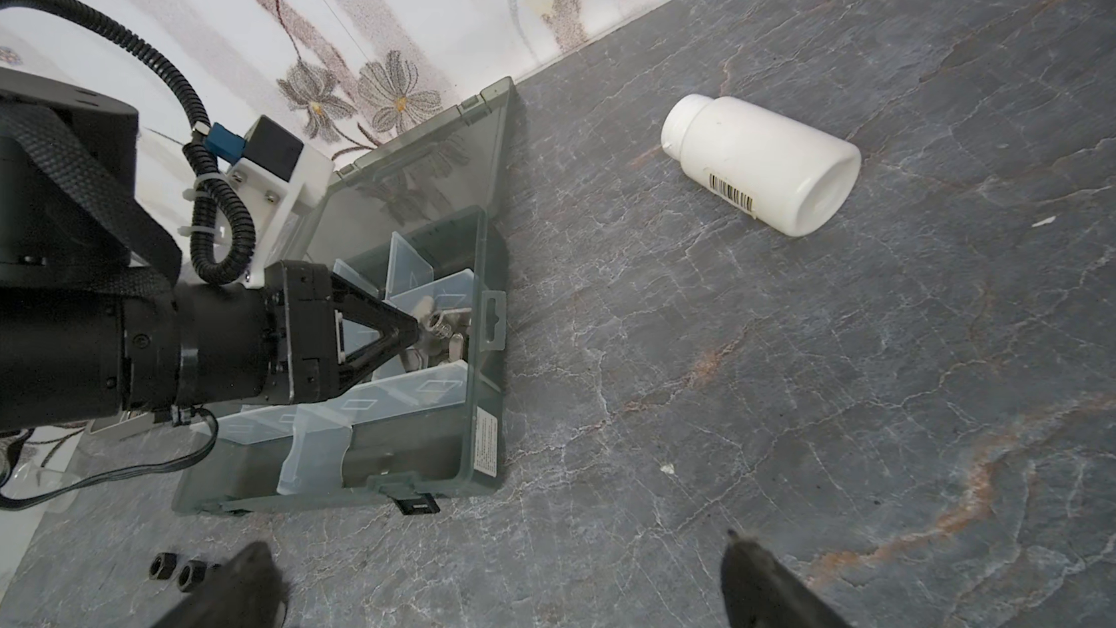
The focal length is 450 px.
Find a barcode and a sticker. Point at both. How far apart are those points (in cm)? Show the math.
Barcode: at (724, 189), depth ≈ 26.7 cm
Sticker: at (489, 425), depth ≈ 28.5 cm
Difference across the image ≈ 19.3 cm
Depth difference = 28.5 - 26.7 = 1.8 cm
Straight-line distance = √(difference across the image² + depth difference²) = √(19.3² + 1.8²) = 19.4 cm
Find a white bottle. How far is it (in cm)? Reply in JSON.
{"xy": [777, 167], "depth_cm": 23.6}
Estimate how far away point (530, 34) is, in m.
0.492
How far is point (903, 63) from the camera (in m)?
0.272
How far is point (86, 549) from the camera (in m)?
0.516
